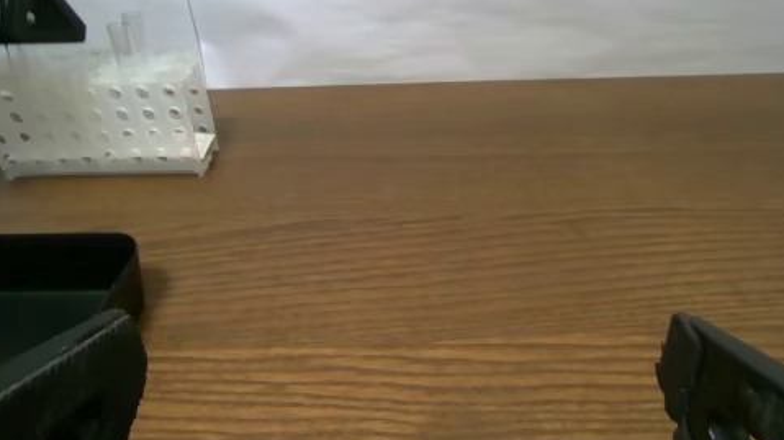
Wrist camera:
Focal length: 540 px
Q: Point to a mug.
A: I don't see the mug anywhere in the frame.
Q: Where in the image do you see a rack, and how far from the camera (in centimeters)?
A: (90, 112), 43.2 cm
